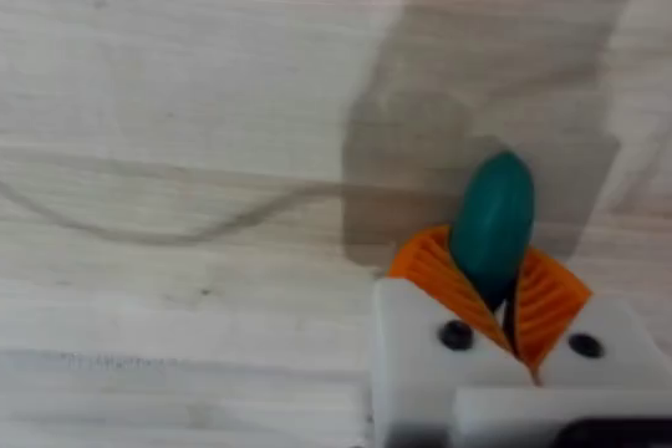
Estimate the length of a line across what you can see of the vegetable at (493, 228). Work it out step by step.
True size: about 3.0 cm
Edges: (456, 216), (529, 240)
Apparent size = sqrt((529 - 456)^2 + (240 - 216)^2) = 77 px
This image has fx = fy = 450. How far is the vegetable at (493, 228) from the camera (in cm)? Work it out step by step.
Depth = focal length * true size / apparent size = 450 * 3.0 / 77 = 17.5 cm
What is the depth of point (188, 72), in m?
0.153
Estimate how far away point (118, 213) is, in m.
0.192
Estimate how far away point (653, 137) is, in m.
0.171
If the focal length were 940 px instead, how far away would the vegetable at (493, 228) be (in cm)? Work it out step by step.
Depth = focal length * true size / apparent size = 940 * 3.0 / 77 = 36.6 cm
